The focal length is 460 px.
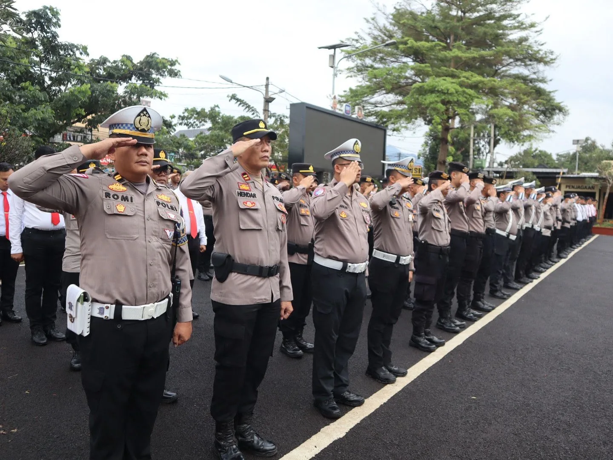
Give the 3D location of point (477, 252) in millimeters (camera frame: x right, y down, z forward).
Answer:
(2339, 306, 6324)

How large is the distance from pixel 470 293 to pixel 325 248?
359 centimetres

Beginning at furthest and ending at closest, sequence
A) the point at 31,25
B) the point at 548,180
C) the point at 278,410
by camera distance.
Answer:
the point at 548,180, the point at 31,25, the point at 278,410

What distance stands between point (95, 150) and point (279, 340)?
3.57 metres

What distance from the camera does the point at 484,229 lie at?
6.62 meters

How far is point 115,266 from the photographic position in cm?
220

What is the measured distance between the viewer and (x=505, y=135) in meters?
20.5

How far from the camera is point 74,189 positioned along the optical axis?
2.14 m

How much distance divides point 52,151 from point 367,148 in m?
11.5

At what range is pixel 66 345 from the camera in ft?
14.9

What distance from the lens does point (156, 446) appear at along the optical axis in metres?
2.89

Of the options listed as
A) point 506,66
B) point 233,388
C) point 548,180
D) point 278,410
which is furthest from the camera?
point 548,180

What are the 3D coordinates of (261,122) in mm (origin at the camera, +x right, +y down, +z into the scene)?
(-286, -678, 2914)

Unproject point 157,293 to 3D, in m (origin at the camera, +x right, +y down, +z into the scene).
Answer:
(-0.75, 0.32, 2.31)

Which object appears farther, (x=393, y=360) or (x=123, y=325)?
(x=393, y=360)

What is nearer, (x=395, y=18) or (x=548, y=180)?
(x=395, y=18)

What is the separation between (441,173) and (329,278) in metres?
2.35

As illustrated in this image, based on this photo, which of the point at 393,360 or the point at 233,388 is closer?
the point at 233,388

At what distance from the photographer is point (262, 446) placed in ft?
9.37

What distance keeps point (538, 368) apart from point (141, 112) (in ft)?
14.2

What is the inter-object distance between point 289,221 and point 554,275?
8020mm

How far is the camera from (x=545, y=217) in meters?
10.9

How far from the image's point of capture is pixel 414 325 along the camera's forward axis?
505 cm
